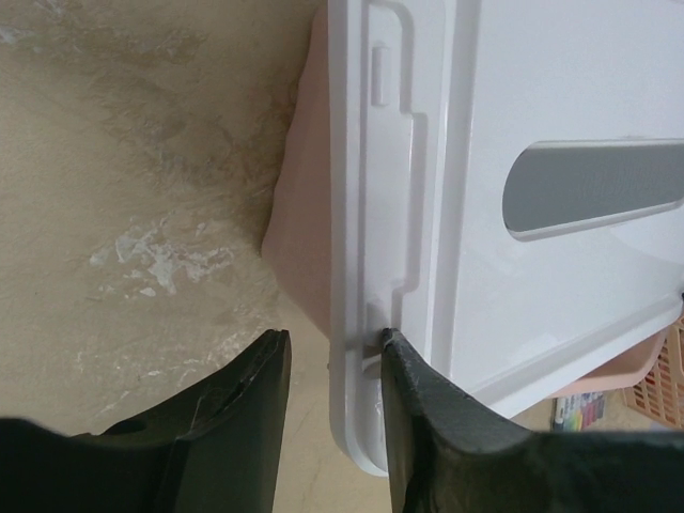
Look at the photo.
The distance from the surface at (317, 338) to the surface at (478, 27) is 25 cm.
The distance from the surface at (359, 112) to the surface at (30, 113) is 18 cm.
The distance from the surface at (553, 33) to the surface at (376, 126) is 8 cm.
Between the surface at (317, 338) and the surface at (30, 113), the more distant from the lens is the surface at (317, 338).
